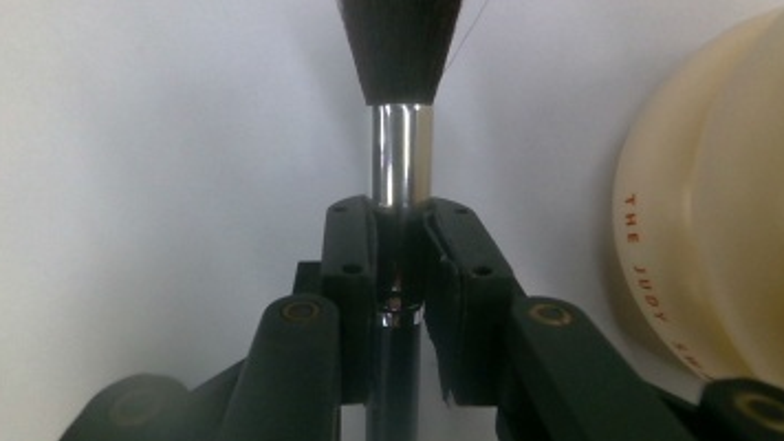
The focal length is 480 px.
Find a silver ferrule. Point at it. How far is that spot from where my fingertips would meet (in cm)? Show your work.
Where the fingertips would meet: at (391, 236), depth: about 11.2 cm
Silver ferrule: at (401, 157), depth: about 8.3 cm
Ahead = object depth - fingertip depth = 8.3 - 11.2 = -2.9 cm
Right of the fingertips: about 0.0 cm
Down from the fingertips: about -1.5 cm
Straight-line distance = sqrt(ahead^2 + right^2 + down^2) = sqrt((-2.9)^2 + 0.0^2 + (-1.5)^2) = 3.3 cm
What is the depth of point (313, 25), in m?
0.143
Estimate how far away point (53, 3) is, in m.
0.149
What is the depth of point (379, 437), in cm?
9.3
